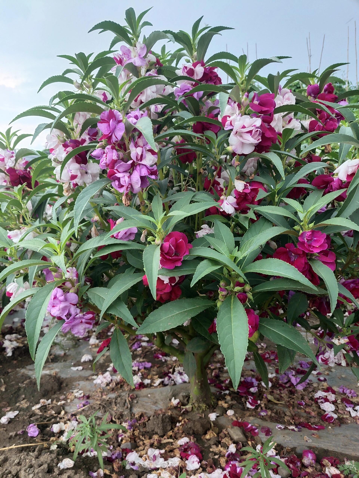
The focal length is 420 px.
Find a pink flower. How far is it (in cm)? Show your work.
Pixel: (245, 135)
Opposite edges: (237, 154), (252, 118)
Size in pixels = √((252 - 237)² + (154 - 118)²) = 39 px
Actual size ≈ 4.9 cm
Distance from the camera = focal length × actual size / size in pixels = 420 × 4.9 / 39 = 52.8 cm
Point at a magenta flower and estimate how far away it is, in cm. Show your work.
Pixel: (174, 249)
Opposite edges: (166, 268), (182, 232)
Size in pixels = √((182 - 166)² + (268 - 232)²) = 39 px
Actual size ≈ 4.8 cm
Distance from the camera = focal length × actual size / size in pixels = 420 × 4.8 / 39 = 51.7 cm
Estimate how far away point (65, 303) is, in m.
0.55
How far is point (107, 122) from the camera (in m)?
0.53
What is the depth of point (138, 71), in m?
0.64
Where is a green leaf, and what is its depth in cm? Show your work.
Pixel: (233, 336)
Opposite edges: (230, 295), (236, 389)
Size in pixels = √((236 - 230)² + (389 - 295)²) = 94 px
Actual size ≈ 10.3 cm
Distance from the camera = focal length × actual size / size in pixels = 420 × 10.3 / 94 = 46.0 cm
